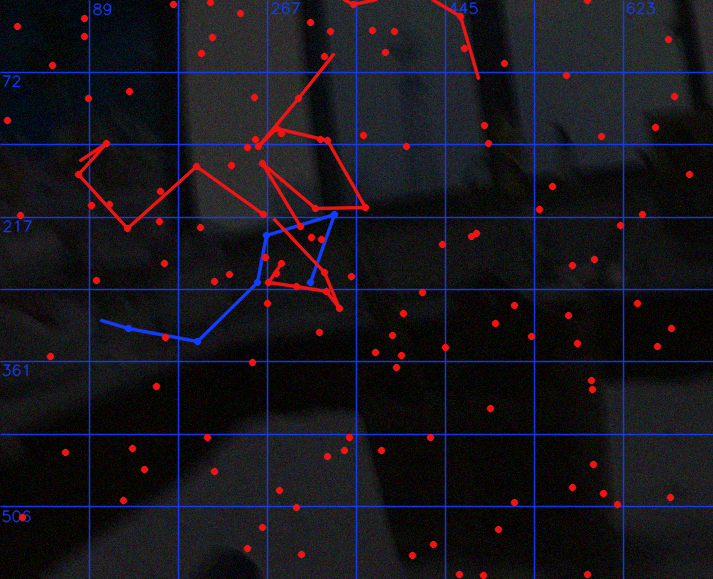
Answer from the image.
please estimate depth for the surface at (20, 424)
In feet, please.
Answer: 3.8
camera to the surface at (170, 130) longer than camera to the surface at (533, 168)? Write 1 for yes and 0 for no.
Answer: 1
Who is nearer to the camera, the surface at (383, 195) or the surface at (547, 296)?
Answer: surface at (547, 296)
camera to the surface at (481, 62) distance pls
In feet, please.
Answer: 7.2
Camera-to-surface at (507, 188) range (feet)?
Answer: 6.6
